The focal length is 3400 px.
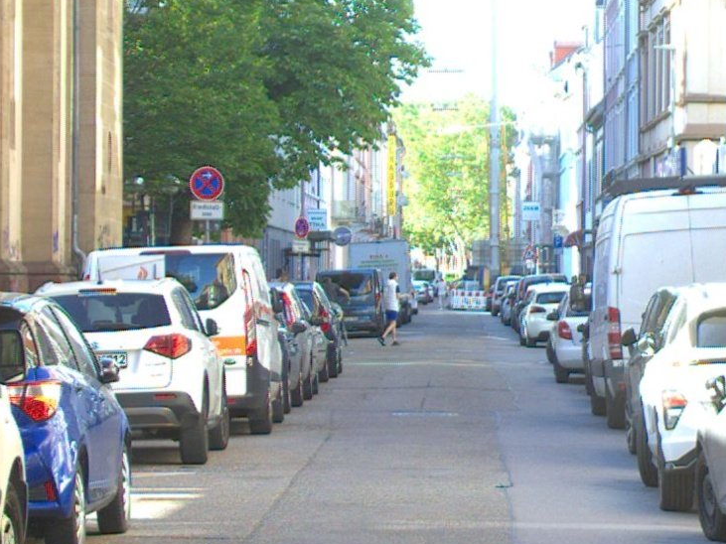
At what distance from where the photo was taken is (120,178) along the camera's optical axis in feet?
198

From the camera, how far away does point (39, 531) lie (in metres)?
16.4

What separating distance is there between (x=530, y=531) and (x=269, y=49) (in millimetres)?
45262

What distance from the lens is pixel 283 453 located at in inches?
1264

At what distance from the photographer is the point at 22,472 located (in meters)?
15.6

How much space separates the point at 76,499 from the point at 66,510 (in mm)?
83

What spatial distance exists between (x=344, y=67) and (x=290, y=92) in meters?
2.53

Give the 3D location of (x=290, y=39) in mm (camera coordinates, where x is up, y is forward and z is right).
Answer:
(4570, 67384, -1437)

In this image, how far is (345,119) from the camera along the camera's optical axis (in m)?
76.9

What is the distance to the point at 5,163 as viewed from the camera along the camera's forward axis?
48144 mm

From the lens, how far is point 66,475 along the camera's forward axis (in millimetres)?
18154

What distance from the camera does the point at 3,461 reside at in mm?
15197

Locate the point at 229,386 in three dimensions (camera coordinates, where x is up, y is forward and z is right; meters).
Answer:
(-0.97, 29.00, -1.14)

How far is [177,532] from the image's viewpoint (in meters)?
21.7

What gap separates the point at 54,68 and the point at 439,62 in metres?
25.3

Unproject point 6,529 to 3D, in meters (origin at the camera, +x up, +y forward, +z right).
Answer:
(-1.15, 15.30, -1.60)

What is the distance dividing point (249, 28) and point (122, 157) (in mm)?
6034
